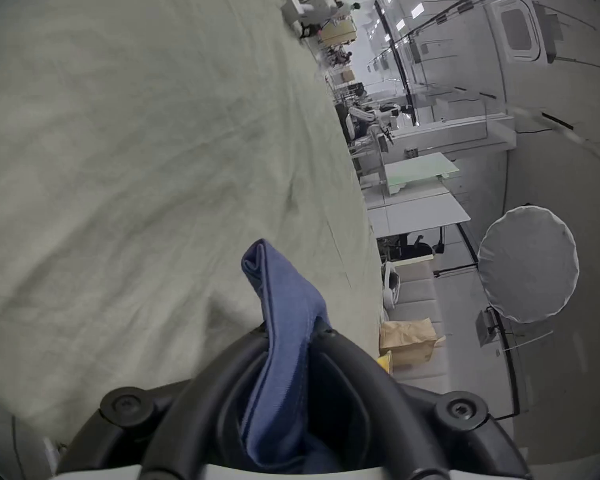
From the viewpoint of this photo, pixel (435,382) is 84.8 centimeters away.
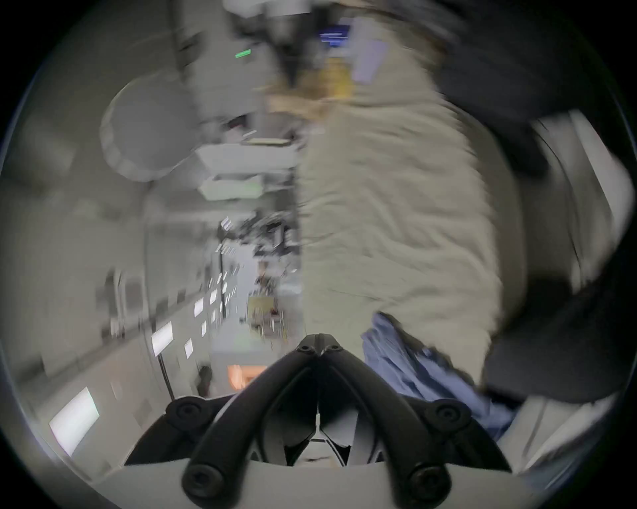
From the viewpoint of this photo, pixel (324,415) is 8.0 centimeters away.
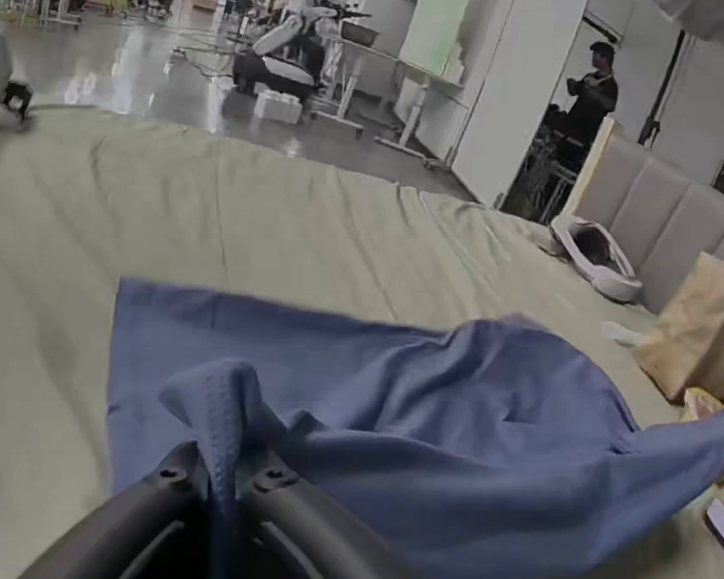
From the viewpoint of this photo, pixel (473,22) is 379.2 centimeters away.
